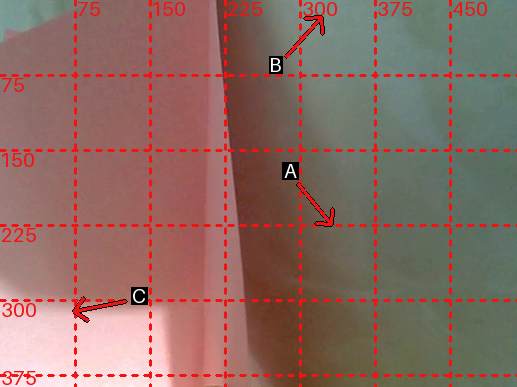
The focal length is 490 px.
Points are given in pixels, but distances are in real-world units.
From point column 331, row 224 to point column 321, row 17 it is 0.029 metres.
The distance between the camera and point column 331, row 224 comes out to 0.074 metres.
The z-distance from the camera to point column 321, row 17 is 0.069 metres.
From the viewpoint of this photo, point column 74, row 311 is 0.110 metres away.
